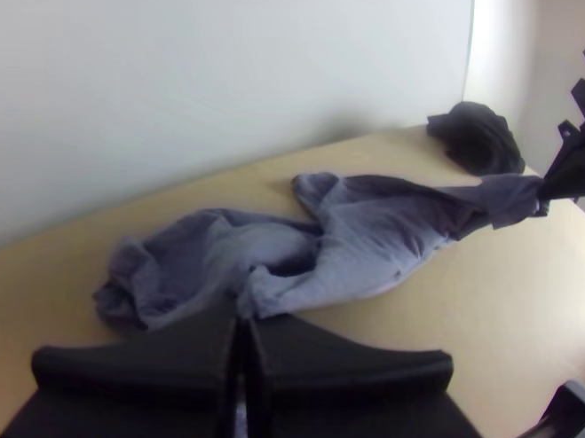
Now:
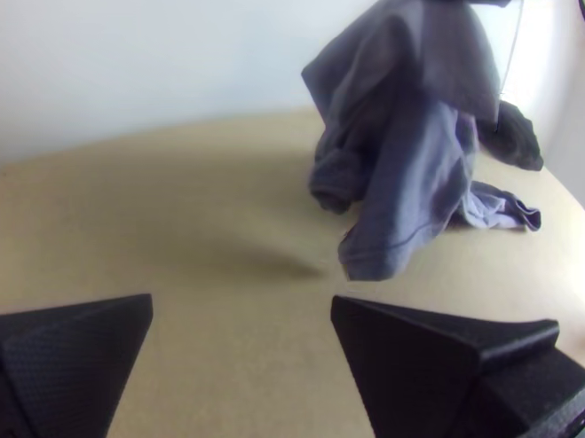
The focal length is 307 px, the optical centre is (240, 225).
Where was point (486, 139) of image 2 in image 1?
[457, 153]
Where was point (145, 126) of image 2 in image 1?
[70, 210]
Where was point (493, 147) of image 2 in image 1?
[466, 162]
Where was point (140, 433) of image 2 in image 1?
out of view
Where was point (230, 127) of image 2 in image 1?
[148, 207]
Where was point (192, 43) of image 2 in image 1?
[98, 111]
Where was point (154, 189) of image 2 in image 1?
[64, 308]
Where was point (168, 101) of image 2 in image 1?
[87, 180]
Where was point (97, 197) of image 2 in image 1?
[14, 319]
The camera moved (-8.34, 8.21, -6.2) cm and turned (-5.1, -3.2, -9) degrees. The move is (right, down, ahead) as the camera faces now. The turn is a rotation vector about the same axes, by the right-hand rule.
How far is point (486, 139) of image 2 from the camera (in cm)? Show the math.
Match in image 1: (457, 153)
Lens distortion: too large to triangulate
Estimated depth ≈ 49.7 cm
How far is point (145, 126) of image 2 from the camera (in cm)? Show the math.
Match in image 1: (70, 210)
Lens distortion: too large to triangulate
Estimated depth ≈ 59.0 cm
